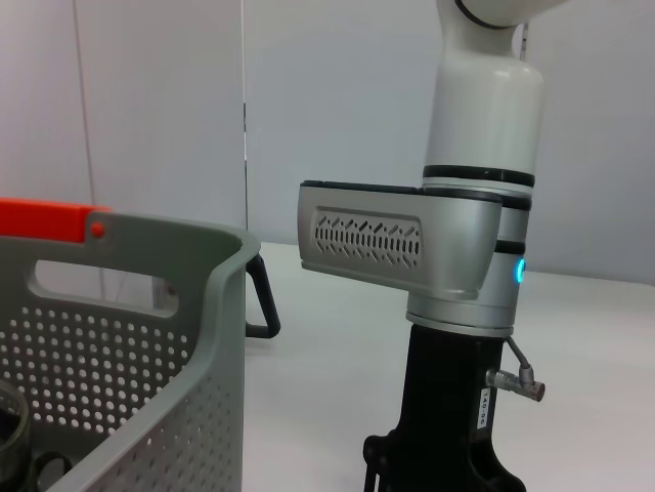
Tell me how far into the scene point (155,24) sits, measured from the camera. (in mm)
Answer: It's about 678 millimetres away.
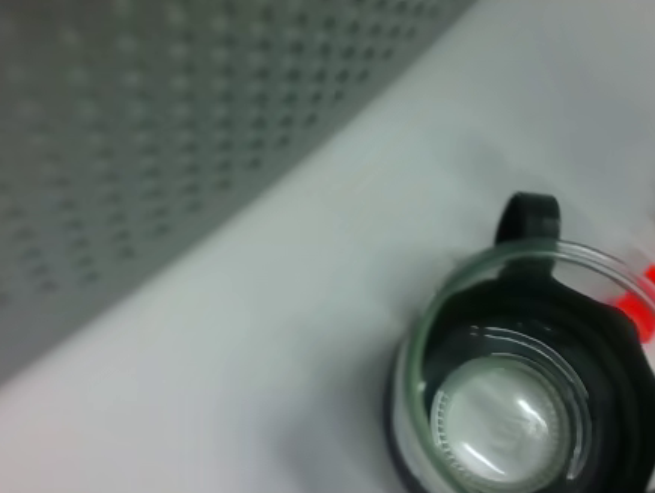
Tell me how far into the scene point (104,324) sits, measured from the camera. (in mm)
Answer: It's about 254 millimetres away.
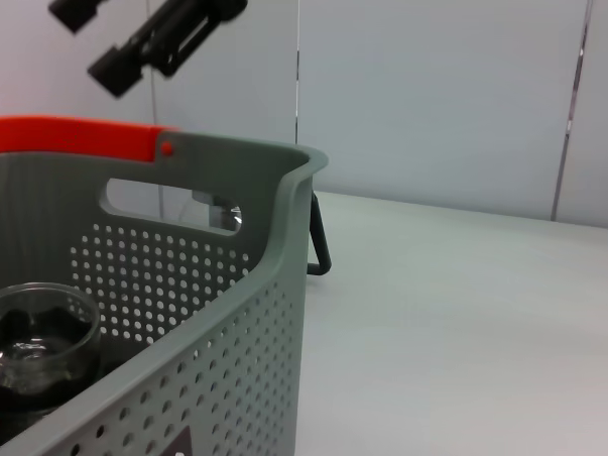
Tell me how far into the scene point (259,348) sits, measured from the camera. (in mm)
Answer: It's about 291 millimetres away.
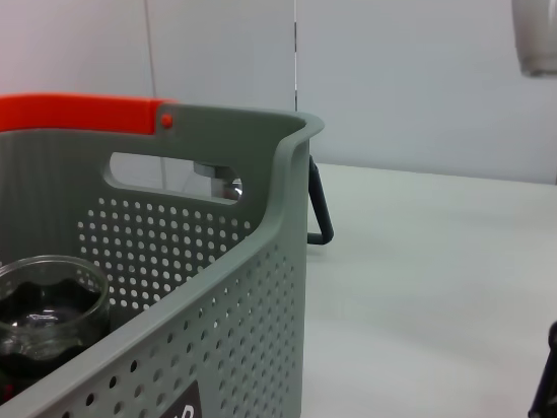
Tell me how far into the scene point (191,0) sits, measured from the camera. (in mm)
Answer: It's about 667 millimetres away.
